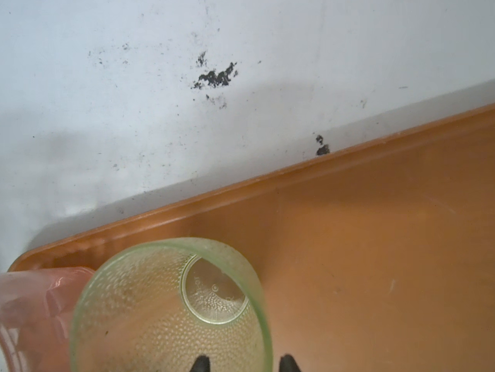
Query: In a 1x2 grid whose cells are indexed by decreasing x, which cell contains the tray at pixel (430,246), column 0 or column 1?
Result: column 0
Query: Scanning the photo from its right edge to its left, does the centre come before or after the tray at pixel (430,246)?
Result: after
